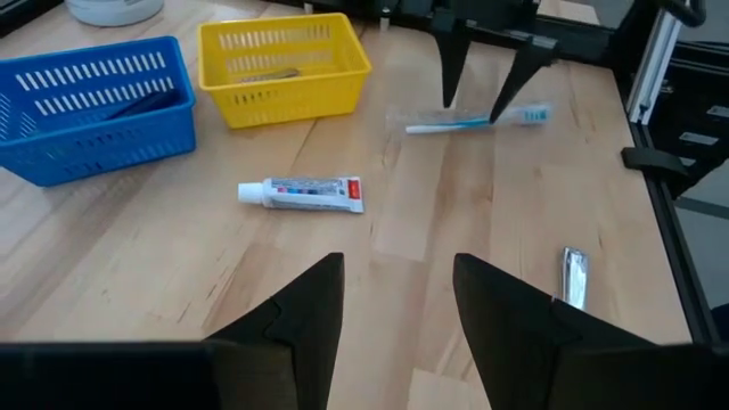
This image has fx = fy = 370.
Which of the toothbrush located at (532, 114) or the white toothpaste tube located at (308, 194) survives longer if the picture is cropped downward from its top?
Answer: The white toothpaste tube.
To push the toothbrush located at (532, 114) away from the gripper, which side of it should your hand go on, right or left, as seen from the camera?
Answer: Left.
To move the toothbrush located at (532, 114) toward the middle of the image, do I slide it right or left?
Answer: Left.
